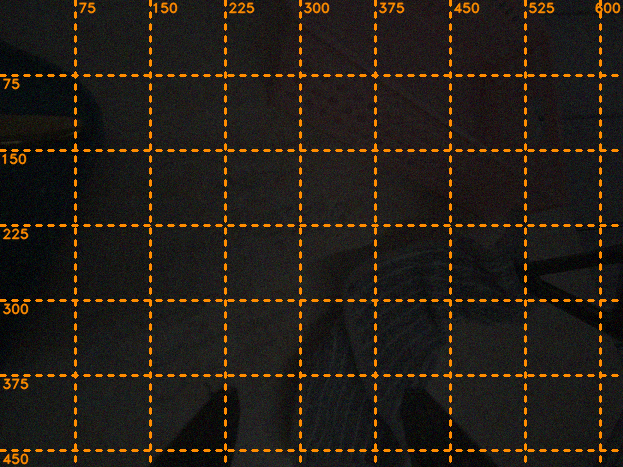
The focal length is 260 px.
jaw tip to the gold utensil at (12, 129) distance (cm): 19.9
